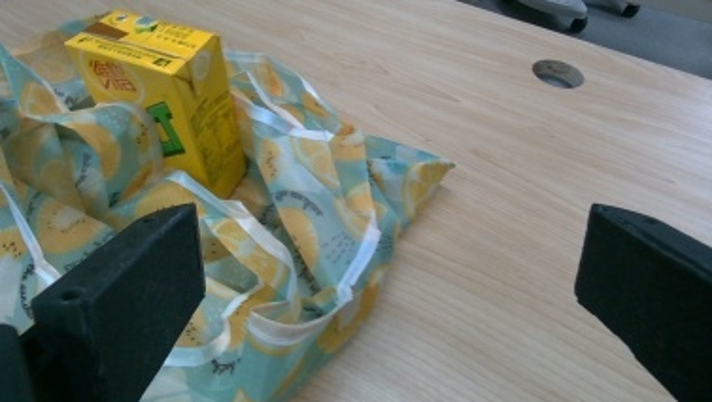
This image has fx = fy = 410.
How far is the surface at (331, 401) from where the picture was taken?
Approximately 20.0 cm.

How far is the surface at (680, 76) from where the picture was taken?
Approximately 40.7 cm.

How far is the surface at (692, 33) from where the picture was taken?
Approximately 168.7 cm.

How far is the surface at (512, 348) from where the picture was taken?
Approximately 22.1 cm.

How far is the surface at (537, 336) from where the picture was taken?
Approximately 22.5 cm.

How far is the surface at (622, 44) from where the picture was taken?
Approximately 160.5 cm.

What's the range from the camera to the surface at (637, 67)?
Approximately 41.3 cm.

